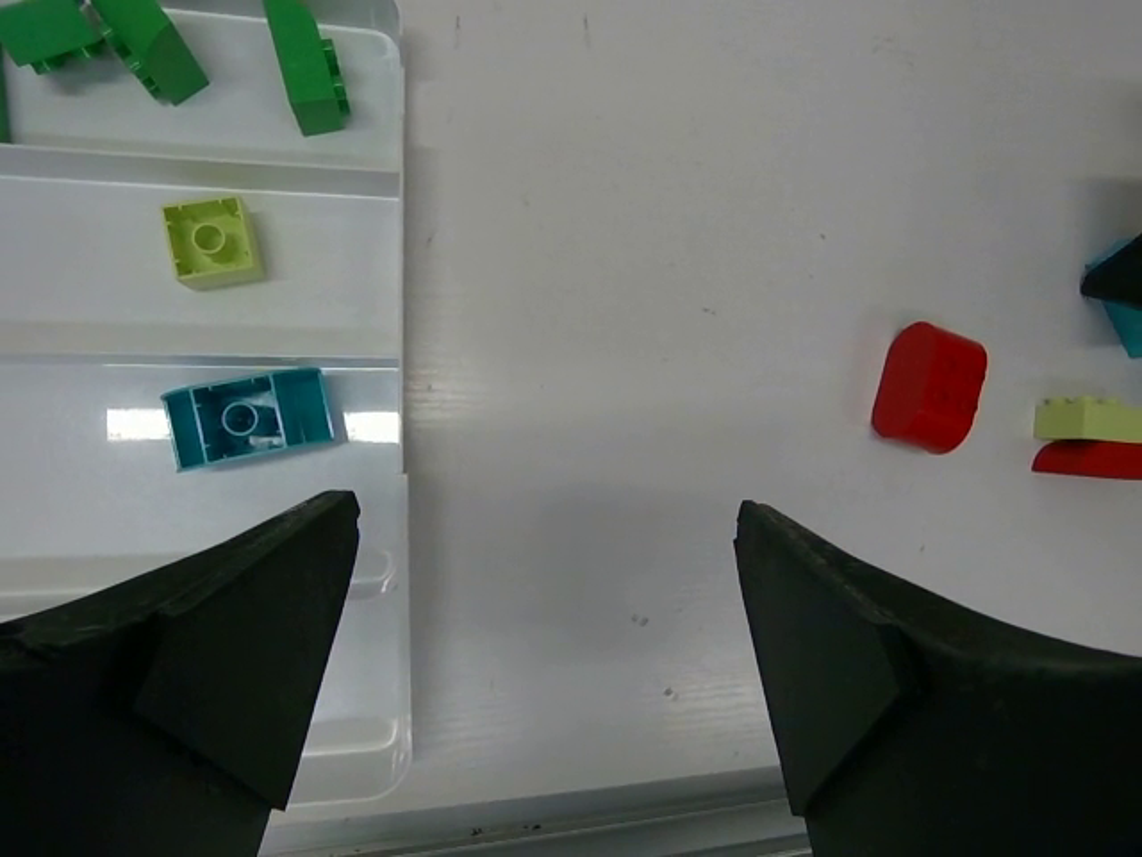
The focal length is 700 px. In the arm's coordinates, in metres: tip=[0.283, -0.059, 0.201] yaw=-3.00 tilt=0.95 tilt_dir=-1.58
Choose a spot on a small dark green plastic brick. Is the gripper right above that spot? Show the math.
Small dark green plastic brick: pixel (307, 58)
Spot straight below the gripper: (477, 488)
Offset right in the image ≈ -0.076 m
Offset up in the image ≈ 0.180 m
Image right, in the arm's axes = (cos(yaw), sin(yaw)) = (cos(-3.00), sin(-3.00)) = (-0.990, -0.141)
Image up, in the arm's axes = (-sin(yaw), cos(yaw)) = (0.141, -0.990)
Move = offset right × image right + offset up × image up = -0.076 × (-0.990, -0.141) + 0.180 × (0.141, -0.990) = (0.101, -0.167) m
Goal = tip + move = (0.283, -0.059) + (0.101, -0.167) = (0.384, -0.226) m
Length of the move = √(0.101² + (-0.167)²) = 0.195 m
Lined up (within 0.02 m)? 0.195 ≥ 0.02, so no
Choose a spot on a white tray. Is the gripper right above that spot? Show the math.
White tray: pixel (100, 329)
Spot straight below the gripper: (477, 488)
Offset right in the image ≈ -0.164 m
Offset up in the image ≈ 0.069 m
Image right, in the arm's axes = (cos(yaw), sin(yaw)) = (cos(-3.00), sin(-3.00)) = (-0.990, -0.141)
Image up, in the arm's axes = (-sin(yaw), cos(yaw)) = (0.141, -0.990)
Move = offset right × image right + offset up × image up = -0.164 × (-0.990, -0.141) + 0.069 × (0.141, -0.990) = (0.172, -0.045) m
Goal = tip + move = (0.283, -0.059) + (0.172, -0.045) = (0.455, -0.104) m
Length of the move = √(0.172² + (-0.045)²) = 0.178 m
Lined up (within 0.02 m)? 0.178 ≥ 0.02, so no
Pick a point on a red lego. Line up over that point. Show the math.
Red lego: pixel (934, 375)
Spot straight below the gripper: (477, 488)
Offset right in the image ≈ 0.218 m
Offset up in the image ≈ 0.057 m
Image right, in the arm's axes = (cos(yaw), sin(yaw)) = (cos(-3.00), sin(-3.00)) = (-0.990, -0.141)
Image up, in the arm's axes = (-sin(yaw), cos(yaw)) = (0.141, -0.990)
Move = offset right × image right + offset up × image up = 0.218 × (-0.990, -0.141) + 0.057 × (0.141, -0.990) = (-0.208, -0.087) m
Goal = tip + move = (0.283, -0.059) + (-0.208, -0.087) = (0.075, -0.146) m
Length of the move = √((-0.208)² + (-0.087)²) = 0.225 m
Lined up already (within 0.02 m)? 0.225 ≥ 0.02, so no
